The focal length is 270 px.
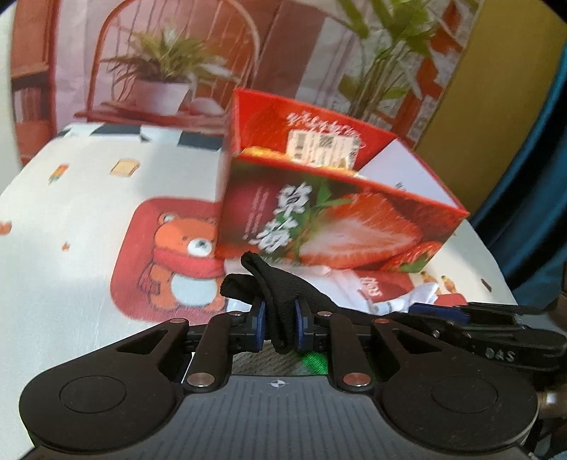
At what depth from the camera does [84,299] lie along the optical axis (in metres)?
0.198

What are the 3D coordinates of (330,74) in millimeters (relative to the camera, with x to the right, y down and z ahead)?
(124, -397, 543)

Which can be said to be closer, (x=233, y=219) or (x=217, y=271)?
(x=233, y=219)

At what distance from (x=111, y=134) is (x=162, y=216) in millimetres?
268

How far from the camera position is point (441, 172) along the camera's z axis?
69.1cm

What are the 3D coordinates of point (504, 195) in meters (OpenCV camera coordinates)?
(0.671, -0.130, 0.568)

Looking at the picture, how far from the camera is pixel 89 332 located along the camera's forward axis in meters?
0.181

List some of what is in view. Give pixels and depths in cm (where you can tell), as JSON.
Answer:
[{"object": "black glove", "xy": [280, 282]}, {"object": "printed tablecloth", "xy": [71, 212], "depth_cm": 25.8}, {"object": "box", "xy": [337, 225], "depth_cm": 26.9}]

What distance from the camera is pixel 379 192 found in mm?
243

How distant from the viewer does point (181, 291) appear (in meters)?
0.245

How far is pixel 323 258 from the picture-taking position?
1.005ft

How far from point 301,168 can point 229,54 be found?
466 mm

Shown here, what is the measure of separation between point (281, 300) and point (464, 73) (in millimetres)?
804

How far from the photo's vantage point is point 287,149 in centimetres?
43.3

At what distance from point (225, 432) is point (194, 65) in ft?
2.138

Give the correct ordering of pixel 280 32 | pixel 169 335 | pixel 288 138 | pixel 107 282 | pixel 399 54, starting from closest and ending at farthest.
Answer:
pixel 169 335 → pixel 107 282 → pixel 288 138 → pixel 280 32 → pixel 399 54

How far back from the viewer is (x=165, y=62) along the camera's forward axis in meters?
0.468

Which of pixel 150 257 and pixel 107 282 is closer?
pixel 107 282
